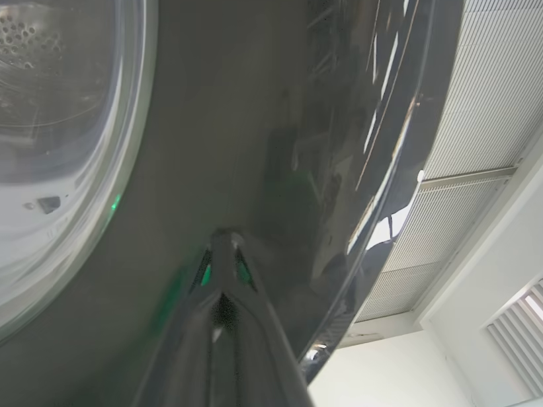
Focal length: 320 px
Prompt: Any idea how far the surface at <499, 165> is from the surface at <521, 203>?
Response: 1 foot

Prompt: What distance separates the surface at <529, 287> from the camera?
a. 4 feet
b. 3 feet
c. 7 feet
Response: c.

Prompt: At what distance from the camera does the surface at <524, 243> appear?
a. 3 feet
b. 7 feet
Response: b.

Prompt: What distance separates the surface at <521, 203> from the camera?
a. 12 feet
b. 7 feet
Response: b.

